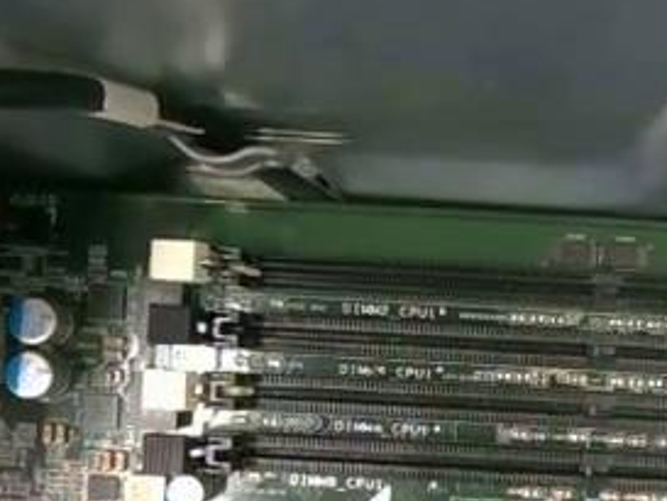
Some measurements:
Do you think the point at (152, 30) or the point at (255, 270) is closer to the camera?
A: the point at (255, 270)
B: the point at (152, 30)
B
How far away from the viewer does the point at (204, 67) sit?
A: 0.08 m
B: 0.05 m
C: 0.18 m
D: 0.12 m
D
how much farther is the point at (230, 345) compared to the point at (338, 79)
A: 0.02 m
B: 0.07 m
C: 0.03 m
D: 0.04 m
D
